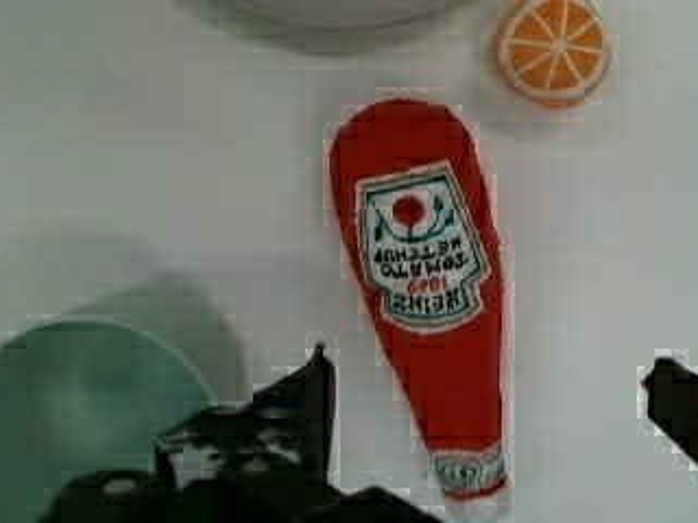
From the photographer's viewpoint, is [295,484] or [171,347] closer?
[295,484]

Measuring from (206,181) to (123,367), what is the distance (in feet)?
0.34

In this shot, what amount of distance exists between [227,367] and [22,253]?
12.0 centimetres

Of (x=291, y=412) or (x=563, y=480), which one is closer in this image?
(x=291, y=412)

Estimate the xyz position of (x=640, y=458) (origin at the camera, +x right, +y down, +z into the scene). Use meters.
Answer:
(0.144, 0.098, 0.334)

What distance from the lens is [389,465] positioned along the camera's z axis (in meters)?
0.34

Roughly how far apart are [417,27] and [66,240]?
0.700 ft

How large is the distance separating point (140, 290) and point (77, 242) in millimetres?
41

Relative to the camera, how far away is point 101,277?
1.143 feet

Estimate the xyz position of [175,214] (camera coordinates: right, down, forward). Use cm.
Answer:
(-9.1, -2.5, 35.3)

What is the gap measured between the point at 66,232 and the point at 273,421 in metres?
0.27

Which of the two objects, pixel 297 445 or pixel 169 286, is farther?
pixel 169 286

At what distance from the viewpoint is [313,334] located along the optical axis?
34.5 cm

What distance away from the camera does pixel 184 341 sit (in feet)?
1.14

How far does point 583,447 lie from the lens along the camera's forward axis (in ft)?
1.10

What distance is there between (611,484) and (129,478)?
0.973 feet

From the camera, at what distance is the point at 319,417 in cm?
12.4

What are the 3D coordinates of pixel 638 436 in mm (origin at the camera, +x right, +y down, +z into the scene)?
(144, 87, 335)

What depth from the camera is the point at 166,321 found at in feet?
1.14

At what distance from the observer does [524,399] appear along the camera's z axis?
337 millimetres

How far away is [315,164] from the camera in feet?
1.17
